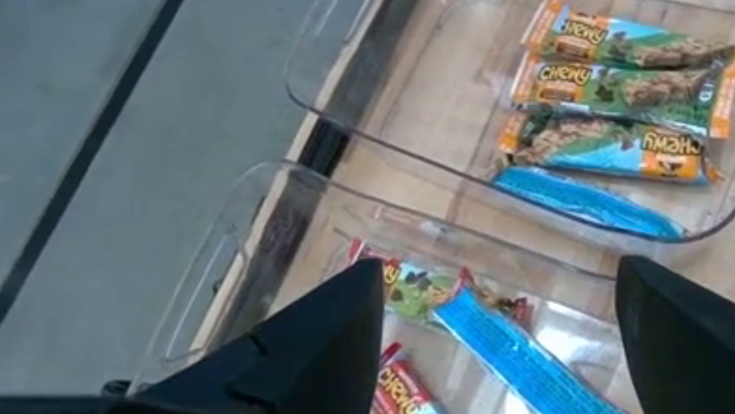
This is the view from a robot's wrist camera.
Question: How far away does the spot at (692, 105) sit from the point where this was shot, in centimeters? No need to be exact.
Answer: 32 cm

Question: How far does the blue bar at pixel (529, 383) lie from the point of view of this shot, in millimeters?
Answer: 312 mm

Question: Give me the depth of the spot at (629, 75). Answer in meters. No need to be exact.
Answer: 0.35 m

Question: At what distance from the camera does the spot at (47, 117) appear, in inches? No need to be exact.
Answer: 82 in

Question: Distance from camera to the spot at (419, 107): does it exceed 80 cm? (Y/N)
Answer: N

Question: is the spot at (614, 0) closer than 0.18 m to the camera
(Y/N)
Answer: N

